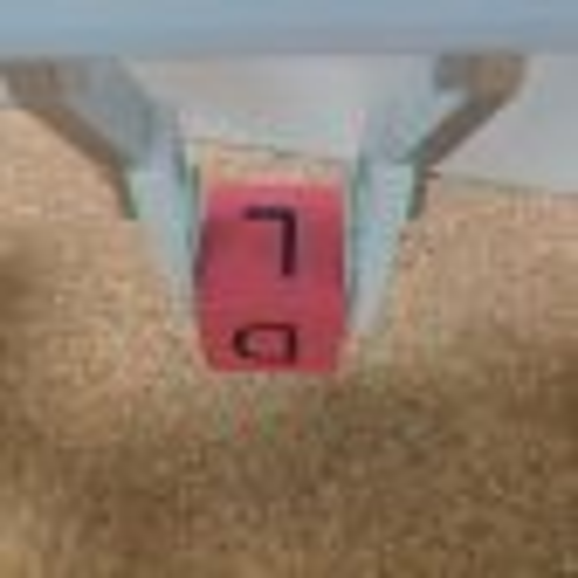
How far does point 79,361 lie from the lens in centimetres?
26.4

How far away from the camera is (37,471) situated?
0.241 metres

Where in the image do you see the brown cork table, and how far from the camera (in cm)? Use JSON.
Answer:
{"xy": [106, 450], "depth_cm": 24.4}

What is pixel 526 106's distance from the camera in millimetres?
279

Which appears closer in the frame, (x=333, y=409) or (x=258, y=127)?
(x=333, y=409)

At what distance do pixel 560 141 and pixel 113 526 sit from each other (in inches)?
8.54

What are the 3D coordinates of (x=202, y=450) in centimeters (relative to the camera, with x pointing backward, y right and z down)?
(-24.1, -3.1, 5.4)

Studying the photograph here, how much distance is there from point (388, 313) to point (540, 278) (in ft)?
0.192

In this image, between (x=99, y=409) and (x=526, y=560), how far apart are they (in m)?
0.146

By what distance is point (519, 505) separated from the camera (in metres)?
0.226

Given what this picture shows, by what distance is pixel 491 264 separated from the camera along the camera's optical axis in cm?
27.8

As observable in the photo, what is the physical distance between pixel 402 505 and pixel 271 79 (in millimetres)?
174

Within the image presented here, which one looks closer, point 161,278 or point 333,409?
point 333,409

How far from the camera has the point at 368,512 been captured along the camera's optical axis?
227 mm

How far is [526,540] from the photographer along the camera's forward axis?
220mm

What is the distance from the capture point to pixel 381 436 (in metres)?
0.241

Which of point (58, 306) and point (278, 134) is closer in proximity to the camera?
point (58, 306)

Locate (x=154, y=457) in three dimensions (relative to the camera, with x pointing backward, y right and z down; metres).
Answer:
(-0.241, -0.047, 0.056)
